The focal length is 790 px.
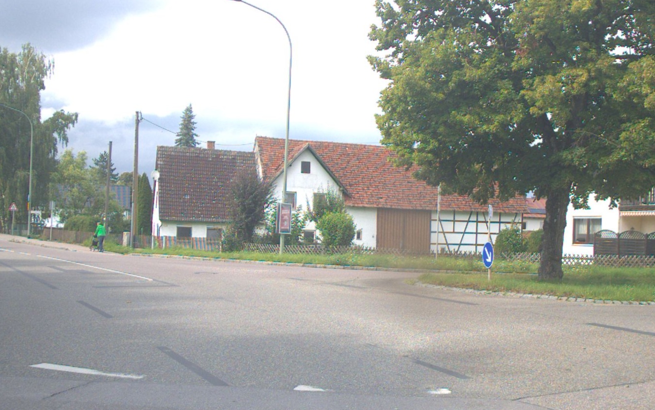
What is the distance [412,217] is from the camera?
5939 centimetres

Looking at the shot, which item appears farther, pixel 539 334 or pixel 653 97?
pixel 653 97

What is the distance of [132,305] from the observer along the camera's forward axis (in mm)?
14476

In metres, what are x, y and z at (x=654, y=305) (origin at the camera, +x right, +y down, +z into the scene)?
(6.57, 1.92, 15.81)

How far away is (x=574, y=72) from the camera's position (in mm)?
17500

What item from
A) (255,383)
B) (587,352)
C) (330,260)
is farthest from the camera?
(330,260)

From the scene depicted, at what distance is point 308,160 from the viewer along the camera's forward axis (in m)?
57.1

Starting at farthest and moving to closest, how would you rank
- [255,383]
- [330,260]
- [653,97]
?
[330,260], [653,97], [255,383]

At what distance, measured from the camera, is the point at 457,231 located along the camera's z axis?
60.3 m

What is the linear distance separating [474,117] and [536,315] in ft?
21.0

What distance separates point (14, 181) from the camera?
7779 centimetres

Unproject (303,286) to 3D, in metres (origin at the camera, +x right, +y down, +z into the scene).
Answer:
(-0.60, 1.92, 19.47)

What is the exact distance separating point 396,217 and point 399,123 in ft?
126

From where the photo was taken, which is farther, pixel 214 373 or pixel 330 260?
pixel 330 260

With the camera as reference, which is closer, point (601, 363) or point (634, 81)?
point (601, 363)

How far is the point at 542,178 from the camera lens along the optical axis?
66.4ft

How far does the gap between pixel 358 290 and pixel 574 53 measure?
23.5ft

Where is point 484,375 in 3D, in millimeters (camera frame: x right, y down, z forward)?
(1595, 1658, 7987)

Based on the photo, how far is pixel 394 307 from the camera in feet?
48.0

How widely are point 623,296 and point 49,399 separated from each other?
13.3 m

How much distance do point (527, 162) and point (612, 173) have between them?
218 cm

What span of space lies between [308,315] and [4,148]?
7339cm

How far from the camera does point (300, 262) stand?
103 ft
